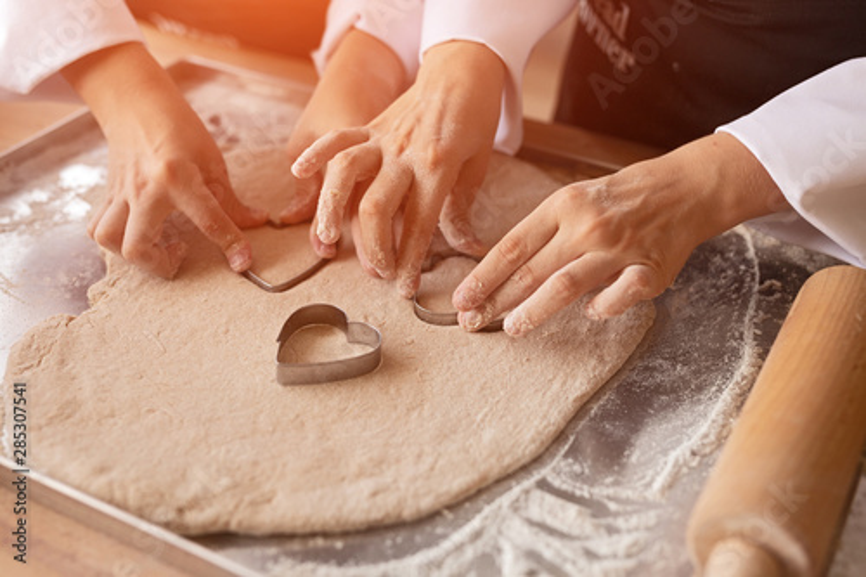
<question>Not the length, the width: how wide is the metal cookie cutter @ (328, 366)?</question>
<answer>Approximately 55 millimetres.</answer>
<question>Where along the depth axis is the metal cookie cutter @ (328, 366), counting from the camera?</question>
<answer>Estimated at 664 millimetres.</answer>
